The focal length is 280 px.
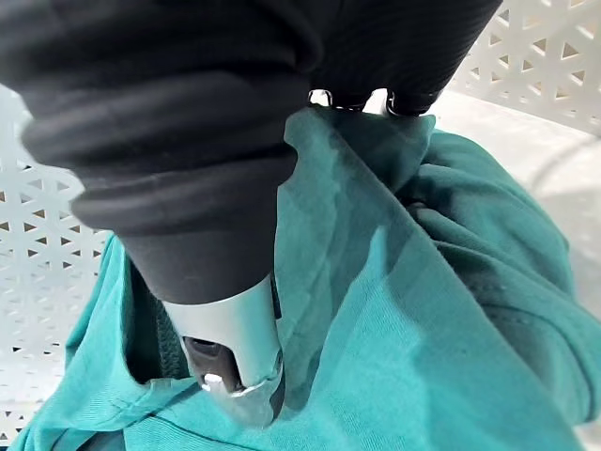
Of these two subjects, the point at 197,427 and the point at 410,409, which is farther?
the point at 197,427

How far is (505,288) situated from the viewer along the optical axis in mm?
85

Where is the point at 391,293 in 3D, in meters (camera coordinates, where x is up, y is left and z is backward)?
(-0.018, -0.030, -0.086)

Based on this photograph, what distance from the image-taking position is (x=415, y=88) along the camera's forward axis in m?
0.085

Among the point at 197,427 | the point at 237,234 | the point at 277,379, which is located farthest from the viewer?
the point at 197,427

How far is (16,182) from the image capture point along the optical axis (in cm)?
11.8

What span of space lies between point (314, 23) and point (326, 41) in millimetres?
18

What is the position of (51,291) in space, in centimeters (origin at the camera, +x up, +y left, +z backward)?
(-2.9, 12.5, -14.5)

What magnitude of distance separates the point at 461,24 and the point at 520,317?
79 mm

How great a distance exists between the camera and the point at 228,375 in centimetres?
6.7

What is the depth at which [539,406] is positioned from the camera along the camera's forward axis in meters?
0.075

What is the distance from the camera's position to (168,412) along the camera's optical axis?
118mm

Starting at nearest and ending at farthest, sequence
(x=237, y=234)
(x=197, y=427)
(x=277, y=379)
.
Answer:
1. (x=237, y=234)
2. (x=277, y=379)
3. (x=197, y=427)

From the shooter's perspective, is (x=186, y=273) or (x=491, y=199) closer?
(x=186, y=273)

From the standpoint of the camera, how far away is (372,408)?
9.1 cm

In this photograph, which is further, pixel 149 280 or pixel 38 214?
pixel 38 214

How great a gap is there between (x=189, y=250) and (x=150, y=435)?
0.377ft

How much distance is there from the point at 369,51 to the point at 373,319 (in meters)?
0.075

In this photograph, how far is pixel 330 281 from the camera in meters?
0.101

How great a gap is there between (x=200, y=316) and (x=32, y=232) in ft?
0.408

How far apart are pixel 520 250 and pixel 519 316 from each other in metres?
0.027

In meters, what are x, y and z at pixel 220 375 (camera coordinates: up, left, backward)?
(-0.033, 0.017, -0.067)

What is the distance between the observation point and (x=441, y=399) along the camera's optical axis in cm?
8.0
